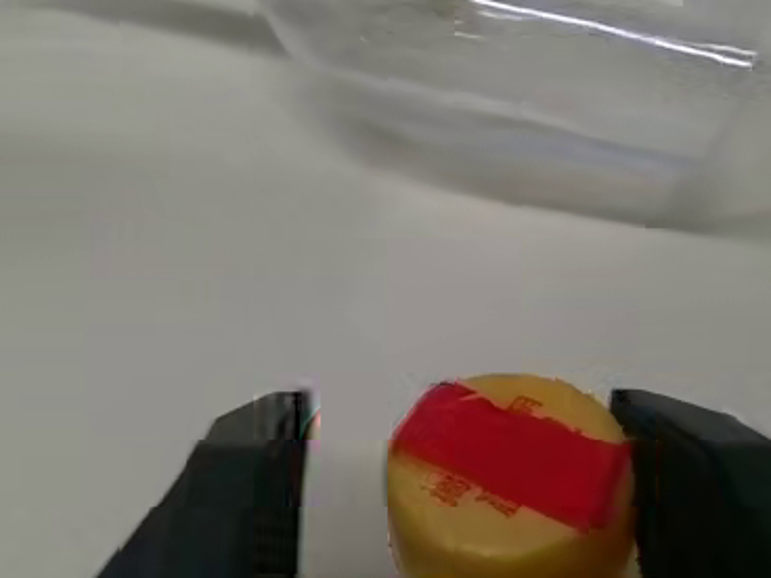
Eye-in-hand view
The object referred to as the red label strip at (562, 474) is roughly 1.0 inches long.
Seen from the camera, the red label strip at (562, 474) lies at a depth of 3.5 inches.
